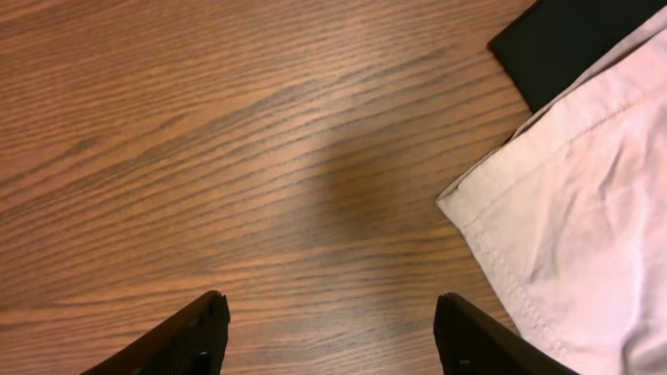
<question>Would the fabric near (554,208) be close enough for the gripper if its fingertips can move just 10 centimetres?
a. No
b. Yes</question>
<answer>a. No</answer>
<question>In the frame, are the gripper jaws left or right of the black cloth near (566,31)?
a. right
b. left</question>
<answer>b. left</answer>
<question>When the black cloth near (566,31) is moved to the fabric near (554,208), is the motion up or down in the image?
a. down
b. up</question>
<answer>a. down</answer>
